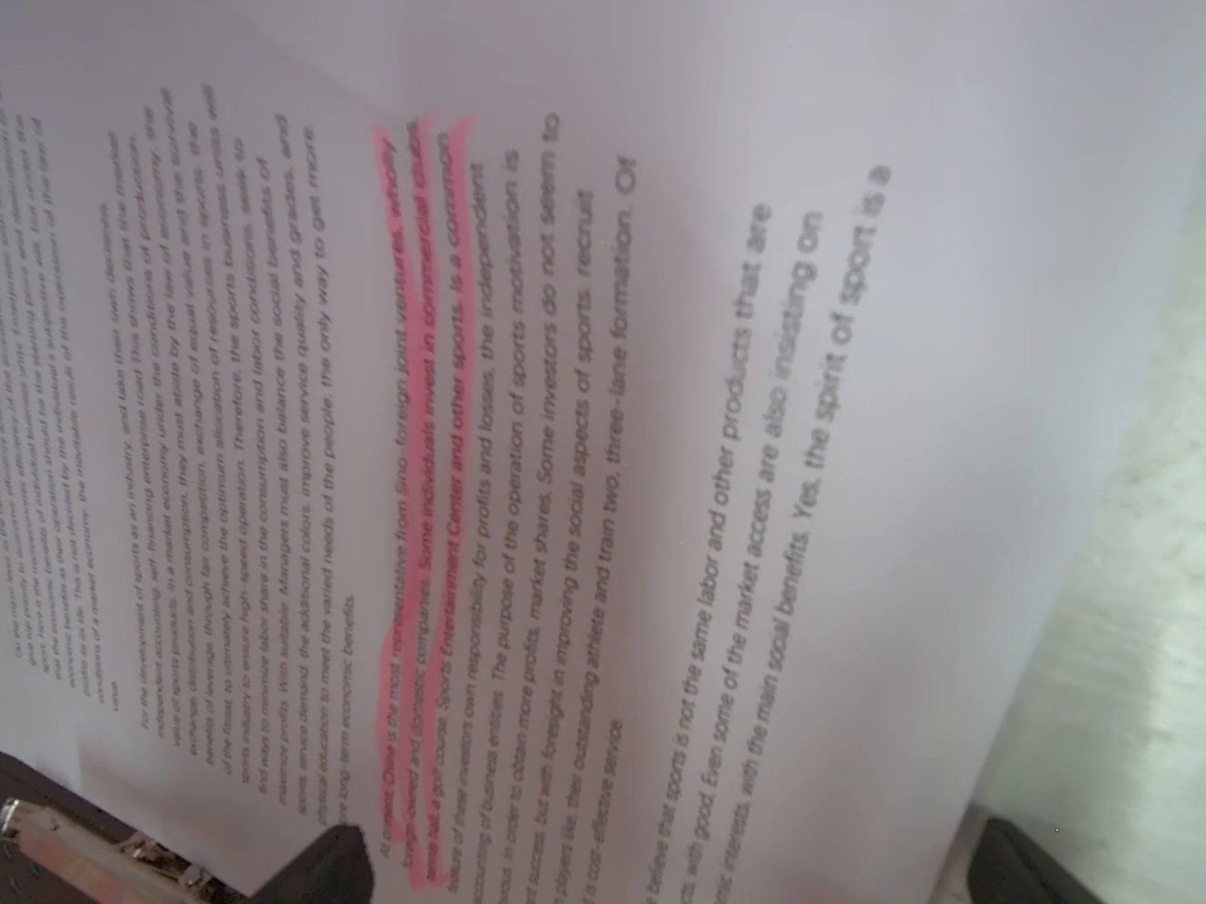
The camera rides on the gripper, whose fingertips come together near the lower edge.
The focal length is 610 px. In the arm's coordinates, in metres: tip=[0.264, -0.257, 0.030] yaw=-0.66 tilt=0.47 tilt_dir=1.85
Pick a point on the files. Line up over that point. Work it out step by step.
Files: pixel (632, 456)
Going straight down, the gripper lands at: (692, 795)
Offset right in the image ~ -0.010 m
Offset up in the image ~ 0.058 m
Image right, in the arm's axes = (cos(yaw), sin(yaw)) = (cos(-0.66), sin(-0.66)) = (0.790, -0.613)
Image up, in the arm's axes = (-sin(yaw), cos(yaw)) = (0.613, 0.790)
Move = offset right * image right + offset up * image up = -0.010 * (0.790, -0.613) + 0.058 * (0.613, 0.790) = (0.028, 0.052) m
New position = tip + move = (0.264, -0.257) + (0.028, 0.052) = (0.292, -0.205) m
Distance to move = sqrt(0.028**2 + 0.052**2) = 0.059 m
Lined up before moving (within 0.02 m)? 0.059 >= 0.02, so no
